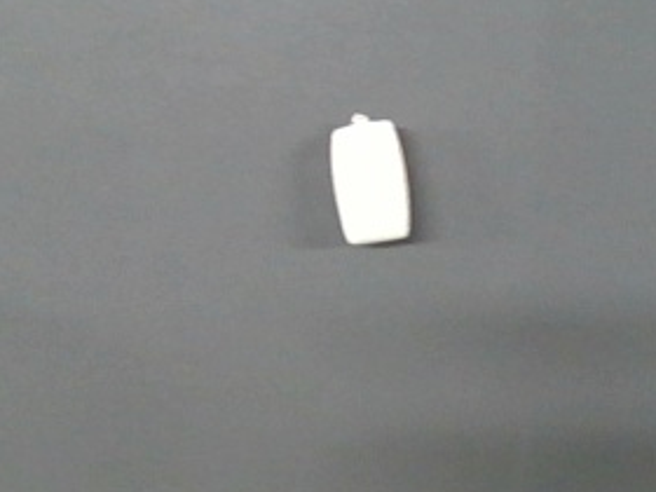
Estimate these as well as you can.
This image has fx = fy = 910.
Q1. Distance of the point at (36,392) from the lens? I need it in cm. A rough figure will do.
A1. 55 cm

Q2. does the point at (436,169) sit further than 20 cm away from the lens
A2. yes

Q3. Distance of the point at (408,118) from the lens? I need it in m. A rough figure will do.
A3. 0.51 m

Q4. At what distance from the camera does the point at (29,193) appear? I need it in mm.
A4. 532 mm

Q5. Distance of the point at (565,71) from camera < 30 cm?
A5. no

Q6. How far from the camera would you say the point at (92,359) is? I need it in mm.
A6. 547 mm

